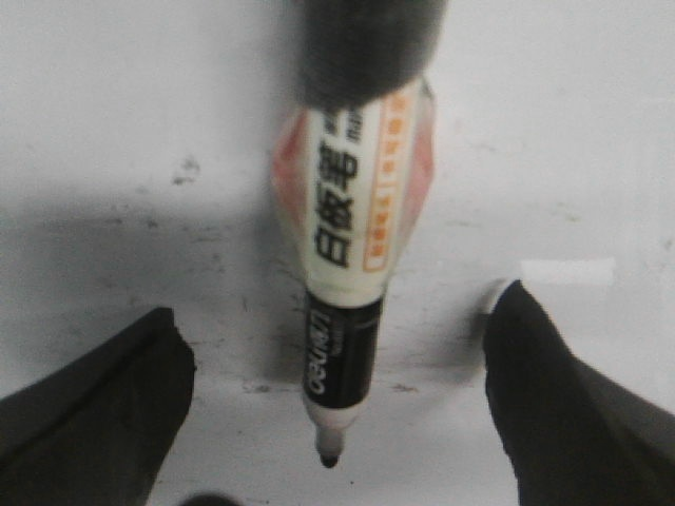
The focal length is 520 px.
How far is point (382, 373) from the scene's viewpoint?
0.136m

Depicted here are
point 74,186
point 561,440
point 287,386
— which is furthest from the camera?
point 287,386

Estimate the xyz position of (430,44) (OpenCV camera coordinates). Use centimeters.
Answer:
(1.3, -2.6, 7.4)

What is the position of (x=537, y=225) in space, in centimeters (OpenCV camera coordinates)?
(4.2, -0.1, 10.9)

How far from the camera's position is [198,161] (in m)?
0.104

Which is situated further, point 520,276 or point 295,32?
point 520,276

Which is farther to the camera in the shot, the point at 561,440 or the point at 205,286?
the point at 205,286

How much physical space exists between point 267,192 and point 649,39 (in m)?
0.074

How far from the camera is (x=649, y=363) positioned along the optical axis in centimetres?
13.1

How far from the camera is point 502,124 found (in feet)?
0.315

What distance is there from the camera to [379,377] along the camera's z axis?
13.7 cm

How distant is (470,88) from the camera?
92 mm

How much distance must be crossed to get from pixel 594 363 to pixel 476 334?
0.104 feet

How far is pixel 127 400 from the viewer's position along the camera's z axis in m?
0.086

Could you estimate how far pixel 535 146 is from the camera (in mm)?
98

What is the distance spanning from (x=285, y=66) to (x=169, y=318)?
0.180 feet

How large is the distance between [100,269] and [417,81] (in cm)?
8.7

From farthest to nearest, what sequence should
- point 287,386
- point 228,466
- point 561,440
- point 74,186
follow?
point 228,466 > point 287,386 > point 74,186 > point 561,440

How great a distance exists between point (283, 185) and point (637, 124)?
66 mm

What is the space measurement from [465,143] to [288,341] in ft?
0.219

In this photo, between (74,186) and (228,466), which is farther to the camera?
(228,466)

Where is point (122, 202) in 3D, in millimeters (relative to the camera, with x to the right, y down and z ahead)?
(-45, -6, 110)

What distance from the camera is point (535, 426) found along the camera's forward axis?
91 millimetres
